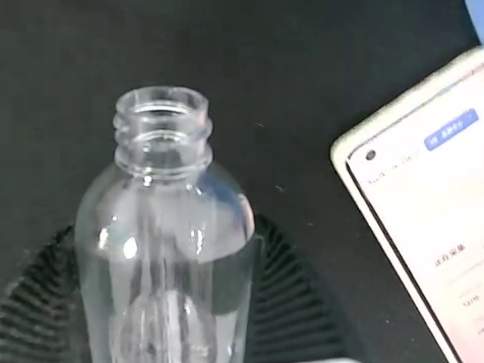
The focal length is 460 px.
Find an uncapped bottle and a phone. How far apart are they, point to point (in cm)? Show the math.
Uncapped bottle: pixel (166, 278), depth ≈ 11.3 cm
Phone: pixel (434, 237), depth ≈ 19.2 cm
Difference across the image ≈ 10.8 cm
Depth difference = 19.2 - 11.3 = 7.9 cm
Straight-line distance = √(difference across the image² + depth difference²) = √(10.8² + 7.9²) = 13.4 cm
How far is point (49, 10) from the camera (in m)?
0.17
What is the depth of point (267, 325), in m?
0.09
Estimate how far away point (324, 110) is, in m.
0.18
